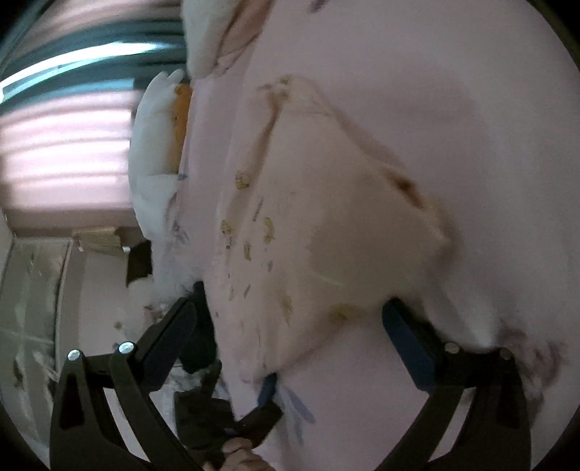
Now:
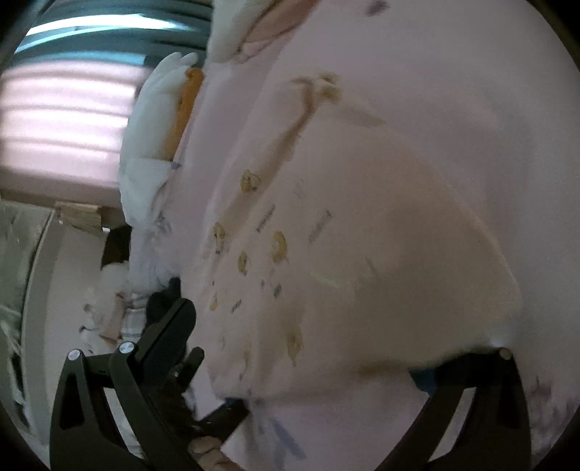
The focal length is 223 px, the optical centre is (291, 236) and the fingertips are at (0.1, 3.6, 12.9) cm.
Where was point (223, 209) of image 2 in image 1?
[226, 208]
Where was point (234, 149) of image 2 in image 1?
[228, 153]
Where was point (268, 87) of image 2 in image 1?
[244, 95]
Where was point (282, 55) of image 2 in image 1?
[252, 62]
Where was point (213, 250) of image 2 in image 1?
[224, 246]
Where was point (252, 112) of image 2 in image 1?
[236, 118]
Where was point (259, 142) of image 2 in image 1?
[245, 144]
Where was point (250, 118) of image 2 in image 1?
[235, 124]
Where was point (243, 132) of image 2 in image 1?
[232, 137]
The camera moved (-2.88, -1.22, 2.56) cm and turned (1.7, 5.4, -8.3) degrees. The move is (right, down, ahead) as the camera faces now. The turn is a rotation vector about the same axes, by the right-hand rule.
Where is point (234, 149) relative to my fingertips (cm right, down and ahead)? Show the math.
Match in image 1: (228, 153)
Lens distortion: small
Without the rotation = (228, 153) rotated by (-1.7, -5.4, 8.3) degrees = (218, 148)
Shift in x = 218 - 234 = -16 px
Pixels from centre = 218 - 291 = -73 px
Depth = (focal length * move right - pixels from centre * move ahead) / shift = (223 * (-2.88) - (-73) * 2.56) / (-16) = (-642.24 - (-186.88)) / (-16) = -455.36 / (-16) = 28.5 cm
Right of the camera ≈ -7.8 cm
Down from the camera ≈ -11.9 cm
Offset = (right, down, depth) - fingertips = (-7.8, -11.9, 28.5) - (0.1, 3.6, 12.9) = (-7.9, -15.5, 15.6) cm
Between the fingers? no
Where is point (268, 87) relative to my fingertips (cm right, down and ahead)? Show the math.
Match in image 1: (244, 95)
Lens distortion: significant, but it mostly cancels in the depth
Without the rotation = (244, 95) rotated by (-1.7, -5.4, 8.3) degrees = (243, 95)
Shift in x = 243 - 268 = -25 px
Pixels from centre = 243 - 291 = -48 px
Depth = (focal length * move right - pixels from centre * move ahead) / shift = (223 * (-2.88) - (-48) * 2.56) / (-25) = (-642.24 - (-122.88)) / (-25) = -519.36 / (-25) = 20.8 cm
Right of the camera ≈ -2.6 cm
Down from the camera ≈ -16.6 cm
Offset = (right, down, depth) - fingertips = (-2.6, -16.6, 20.8) - (0.1, 3.6, 12.9) = (-2.7, -20.2, 7.9) cm
Between the fingers? no
